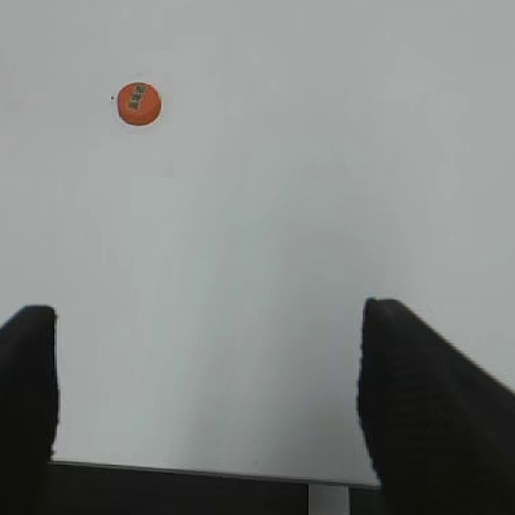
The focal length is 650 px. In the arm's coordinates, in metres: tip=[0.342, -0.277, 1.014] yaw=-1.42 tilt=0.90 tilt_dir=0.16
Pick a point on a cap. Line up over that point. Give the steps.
Cap: at (138, 102)
Going straight down, the gripper lands at: (212, 481)
Offset right in the image ≈ -0.046 m
Offset up in the image ≈ 0.235 m
Image right, in the arm's axes = (cos(yaw), sin(yaw)) = (cos(-1.42), sin(-1.42)) = (0.150, -0.989)
Image up, in the arm's axes = (-sin(yaw), cos(yaw)) = (0.989, 0.150)
Move = offset right × image right + offset up × image up = -0.046 × (0.150, -0.989) + 0.235 × (0.989, 0.150) = (0.226, 0.081) m
Target = tip + move = (0.342, -0.277) + (0.226, 0.081) = (0.568, -0.196) m
Distance to move = √(0.226² + 0.081²) = 0.240 m
Lined up to begin with (within 0.02 m)? 0.240 ≥ 0.02, so no
